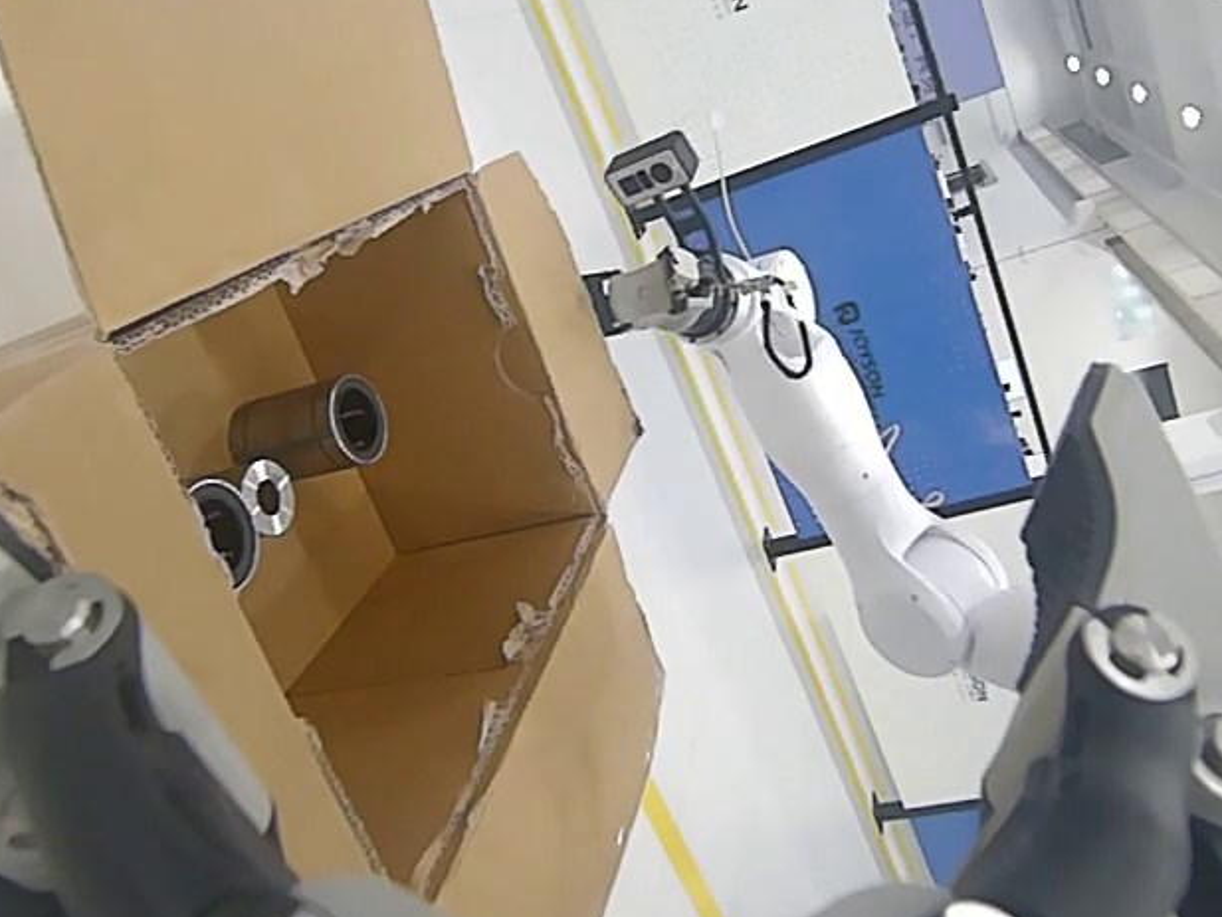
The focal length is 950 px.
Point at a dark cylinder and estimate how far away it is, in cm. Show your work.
Position in the image: (309, 430)
Opposite edges: (233, 453), (384, 412)
Apparent span = √((384 − 233)² + (453 − 412)²) = 156 px
Real span ≈ 8.4 cm
Distance from the camera = focal length × real span / apparent span = 950 × 8.4 / 156 = 51.2 cm
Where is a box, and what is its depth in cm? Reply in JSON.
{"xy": [432, 670], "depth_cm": 49.0}
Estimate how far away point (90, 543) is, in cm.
26.0
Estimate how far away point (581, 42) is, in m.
3.15
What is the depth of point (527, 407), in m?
0.59
